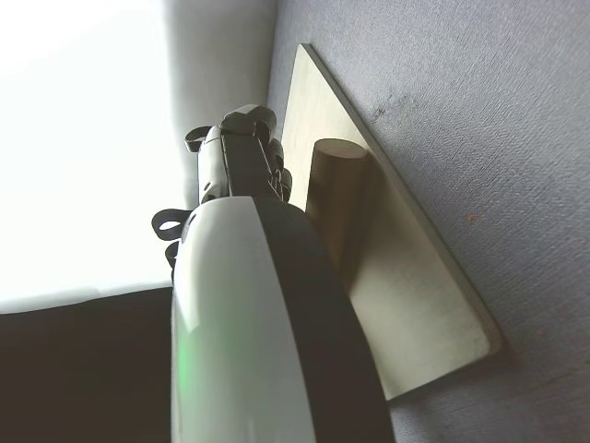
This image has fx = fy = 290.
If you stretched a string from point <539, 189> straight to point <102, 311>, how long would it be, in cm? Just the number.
63.0

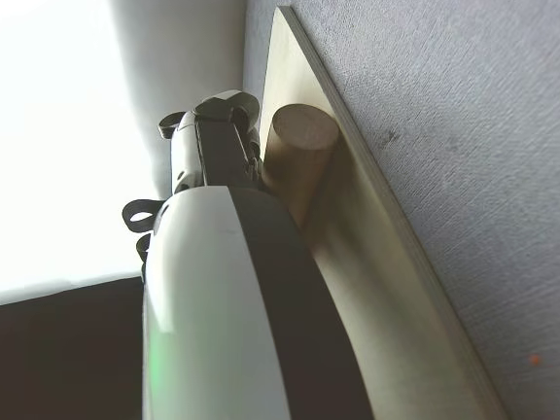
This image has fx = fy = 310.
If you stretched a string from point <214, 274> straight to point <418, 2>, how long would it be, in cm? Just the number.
8.8

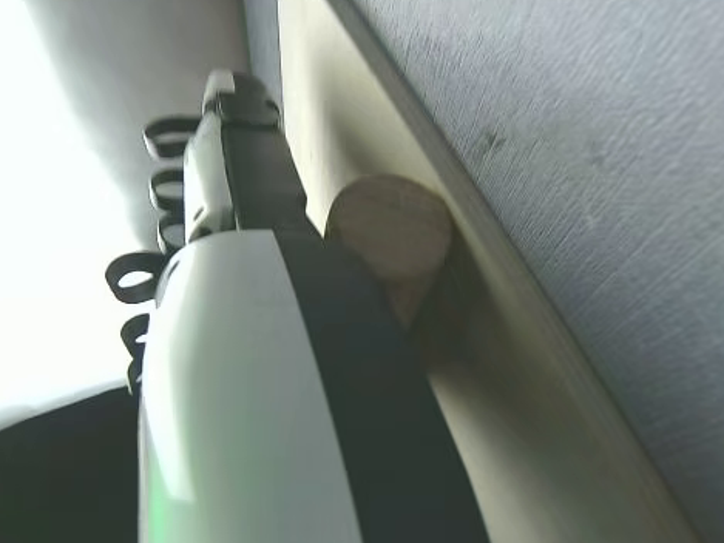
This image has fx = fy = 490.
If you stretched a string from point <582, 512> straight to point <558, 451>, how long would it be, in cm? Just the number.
1.3

